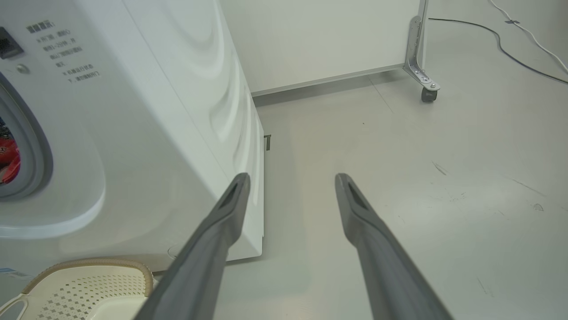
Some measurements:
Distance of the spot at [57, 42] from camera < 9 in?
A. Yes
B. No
A. Yes
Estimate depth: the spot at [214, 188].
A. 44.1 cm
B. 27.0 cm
B. 27.0 cm
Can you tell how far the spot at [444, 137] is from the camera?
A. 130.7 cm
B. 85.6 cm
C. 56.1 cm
C. 56.1 cm
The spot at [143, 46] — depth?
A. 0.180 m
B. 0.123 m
A. 0.180 m
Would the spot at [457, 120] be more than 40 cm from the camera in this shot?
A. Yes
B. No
A. Yes
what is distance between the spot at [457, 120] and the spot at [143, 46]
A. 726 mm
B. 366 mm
A. 726 mm
